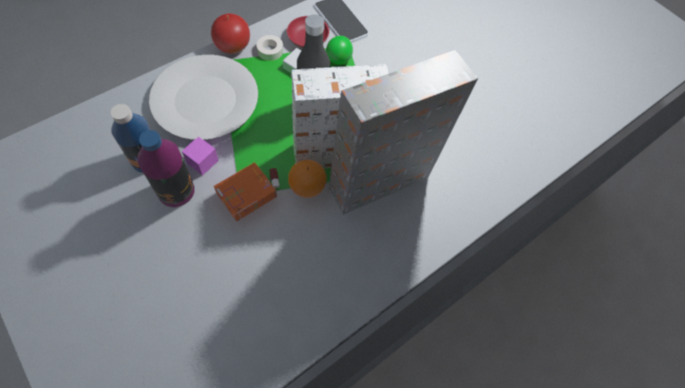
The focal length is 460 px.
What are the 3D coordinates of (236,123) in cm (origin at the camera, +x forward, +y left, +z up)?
(90.3, 20.8, 13.8)

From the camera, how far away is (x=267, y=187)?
83.2 cm

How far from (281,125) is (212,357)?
45.1 cm

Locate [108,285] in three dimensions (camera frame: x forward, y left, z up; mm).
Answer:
(758, 387, -151)

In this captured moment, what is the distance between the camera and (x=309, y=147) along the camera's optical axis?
0.818 m

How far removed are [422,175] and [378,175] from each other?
0.137 m

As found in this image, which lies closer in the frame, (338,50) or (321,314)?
(321,314)

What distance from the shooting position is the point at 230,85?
95.9cm

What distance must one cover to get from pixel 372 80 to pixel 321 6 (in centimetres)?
54.1

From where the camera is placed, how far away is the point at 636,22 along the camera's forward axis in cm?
115.2

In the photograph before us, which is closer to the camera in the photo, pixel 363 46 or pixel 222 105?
pixel 222 105

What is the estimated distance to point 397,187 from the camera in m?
0.864

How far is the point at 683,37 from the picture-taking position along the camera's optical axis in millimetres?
1141

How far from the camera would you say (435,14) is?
3.645 feet

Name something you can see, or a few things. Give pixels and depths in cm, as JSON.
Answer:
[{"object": "block", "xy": [200, 156], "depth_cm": 83.5}, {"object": "phone", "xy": [341, 18], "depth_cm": 107.0}, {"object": "ball", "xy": [339, 49], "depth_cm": 96.5}, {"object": "box", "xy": [396, 129], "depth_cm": 66.0}]

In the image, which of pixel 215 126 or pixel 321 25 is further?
pixel 215 126

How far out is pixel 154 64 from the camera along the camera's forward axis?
1.792 m

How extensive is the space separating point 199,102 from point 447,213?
0.538 metres
